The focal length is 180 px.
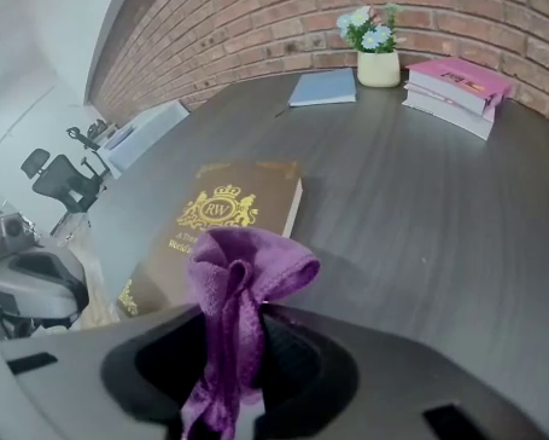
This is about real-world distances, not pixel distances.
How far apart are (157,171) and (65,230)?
148.14 inches

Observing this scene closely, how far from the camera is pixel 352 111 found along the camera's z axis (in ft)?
1.04

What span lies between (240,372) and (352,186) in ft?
0.71

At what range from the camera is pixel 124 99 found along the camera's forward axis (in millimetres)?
1260

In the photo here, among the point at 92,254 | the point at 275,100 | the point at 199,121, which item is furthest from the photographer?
the point at 92,254

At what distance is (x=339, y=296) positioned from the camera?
0.515 ft

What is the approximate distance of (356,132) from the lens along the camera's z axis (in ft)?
0.92

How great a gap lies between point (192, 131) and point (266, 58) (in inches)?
15.91

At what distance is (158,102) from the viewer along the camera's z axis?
1.06 metres

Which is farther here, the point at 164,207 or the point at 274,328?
the point at 164,207

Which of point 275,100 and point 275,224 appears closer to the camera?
point 275,224

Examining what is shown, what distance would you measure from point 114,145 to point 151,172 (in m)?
0.82

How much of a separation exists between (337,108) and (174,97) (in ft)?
3.75

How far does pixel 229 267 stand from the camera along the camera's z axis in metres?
0.10

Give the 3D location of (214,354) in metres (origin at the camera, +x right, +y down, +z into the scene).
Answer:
(-0.030, 0.076, 0.085)

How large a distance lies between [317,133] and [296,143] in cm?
4.2

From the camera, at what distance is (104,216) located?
1.110ft

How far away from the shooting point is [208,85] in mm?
759

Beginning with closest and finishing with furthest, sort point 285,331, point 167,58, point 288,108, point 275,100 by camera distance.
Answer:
point 285,331 < point 288,108 < point 275,100 < point 167,58

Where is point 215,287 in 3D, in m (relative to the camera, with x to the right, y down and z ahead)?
(-0.030, 0.036, 0.090)

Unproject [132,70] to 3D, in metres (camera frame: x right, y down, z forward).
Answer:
(-1.002, -1.154, 0.853)

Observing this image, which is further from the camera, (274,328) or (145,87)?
(145,87)

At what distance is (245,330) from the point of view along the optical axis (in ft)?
0.29
